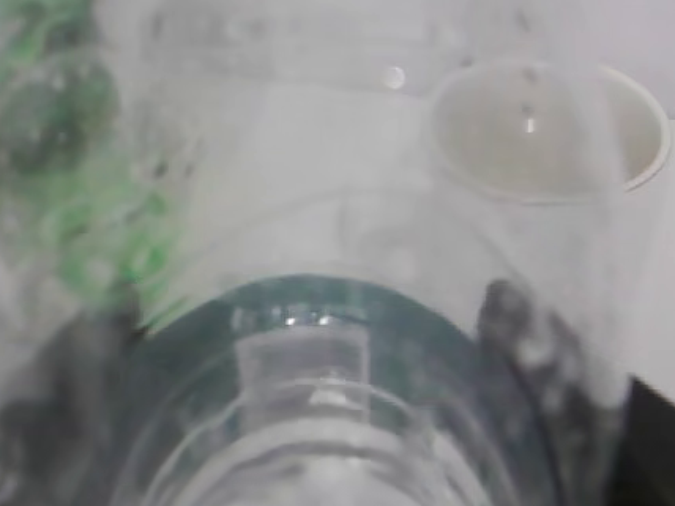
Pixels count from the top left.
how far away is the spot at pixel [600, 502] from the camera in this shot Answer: 0.081 m.
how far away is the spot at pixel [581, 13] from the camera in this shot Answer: 0.349 m.
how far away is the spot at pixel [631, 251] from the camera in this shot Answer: 0.325 m.
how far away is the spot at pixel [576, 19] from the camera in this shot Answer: 0.352 m.
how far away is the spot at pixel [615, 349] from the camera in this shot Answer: 0.293 m.
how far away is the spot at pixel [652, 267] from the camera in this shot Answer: 0.319 m.
